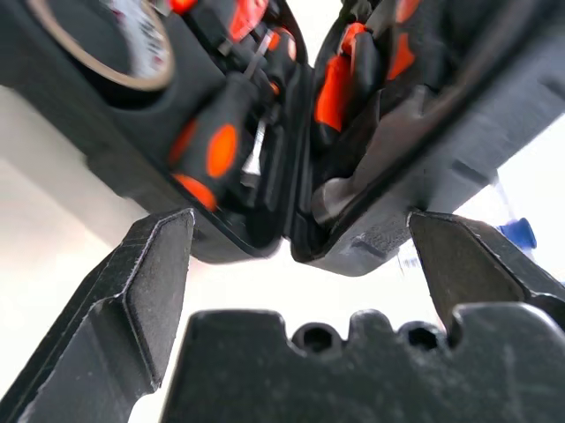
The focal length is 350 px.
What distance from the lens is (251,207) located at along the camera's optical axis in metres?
0.166

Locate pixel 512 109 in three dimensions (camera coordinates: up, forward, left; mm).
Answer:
(24, 86, -58)

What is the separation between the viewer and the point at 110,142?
10.2cm

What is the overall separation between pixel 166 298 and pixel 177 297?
10 mm

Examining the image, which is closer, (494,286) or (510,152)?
(494,286)

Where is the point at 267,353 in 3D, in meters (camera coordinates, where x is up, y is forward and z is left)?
(-0.019, 0.046, 0.001)

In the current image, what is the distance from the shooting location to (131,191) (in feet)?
0.379

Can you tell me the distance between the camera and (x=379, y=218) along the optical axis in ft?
0.369

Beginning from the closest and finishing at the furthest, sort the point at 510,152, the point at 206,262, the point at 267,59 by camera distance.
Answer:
the point at 510,152, the point at 206,262, the point at 267,59

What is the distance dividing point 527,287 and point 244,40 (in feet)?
0.663

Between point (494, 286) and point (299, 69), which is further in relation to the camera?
point (299, 69)

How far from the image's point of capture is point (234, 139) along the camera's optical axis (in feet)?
0.537

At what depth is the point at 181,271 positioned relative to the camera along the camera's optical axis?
0.301ft

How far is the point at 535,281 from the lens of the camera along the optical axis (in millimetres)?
60

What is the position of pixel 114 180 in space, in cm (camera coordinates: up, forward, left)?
(0.9, 11.2, 5.3)

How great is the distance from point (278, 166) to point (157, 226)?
11.8cm

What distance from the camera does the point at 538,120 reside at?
8.6 cm

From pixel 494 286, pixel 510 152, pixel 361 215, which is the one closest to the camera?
pixel 494 286

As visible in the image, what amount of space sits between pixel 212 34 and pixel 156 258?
0.158 m

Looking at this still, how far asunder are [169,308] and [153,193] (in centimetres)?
4.9

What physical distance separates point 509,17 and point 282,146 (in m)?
0.127

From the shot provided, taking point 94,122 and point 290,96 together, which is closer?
point 94,122

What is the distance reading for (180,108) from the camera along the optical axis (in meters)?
0.154
